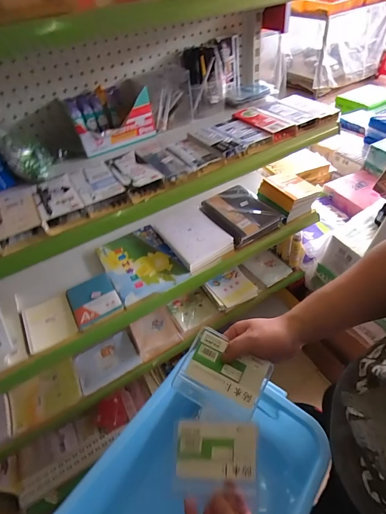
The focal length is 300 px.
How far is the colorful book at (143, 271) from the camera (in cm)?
83.7
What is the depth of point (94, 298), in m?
0.757
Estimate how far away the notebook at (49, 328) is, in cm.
73.0
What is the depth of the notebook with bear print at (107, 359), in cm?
94.0
